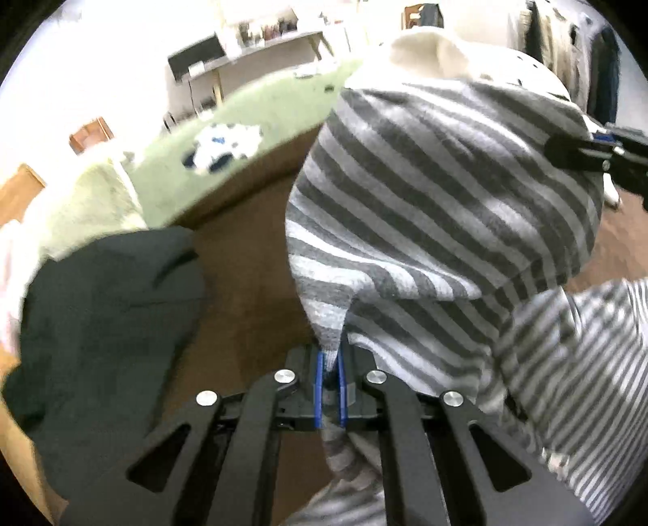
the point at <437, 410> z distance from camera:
67 millimeters.
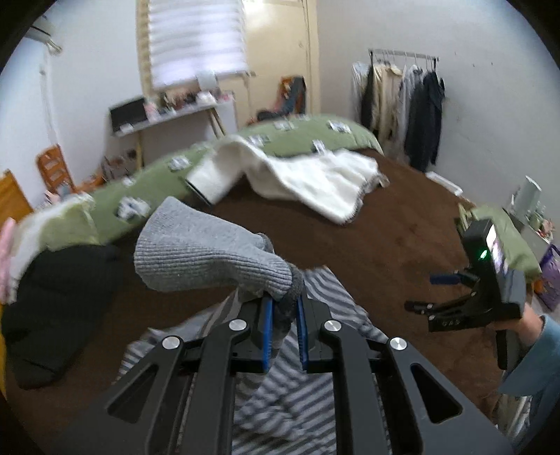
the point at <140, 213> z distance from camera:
600 millimeters.
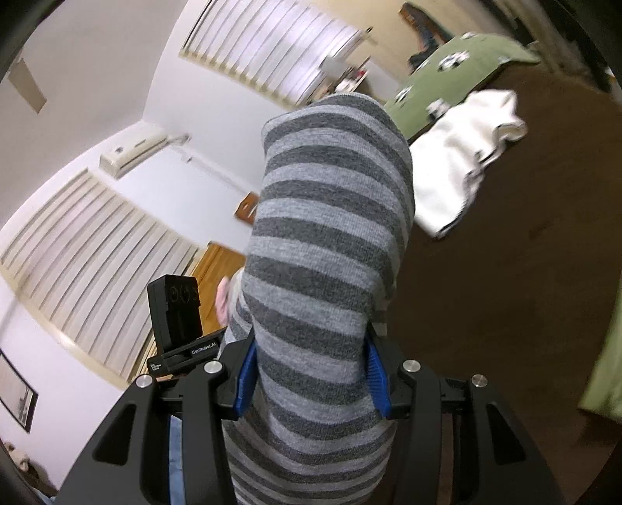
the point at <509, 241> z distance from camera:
295 millimeters.
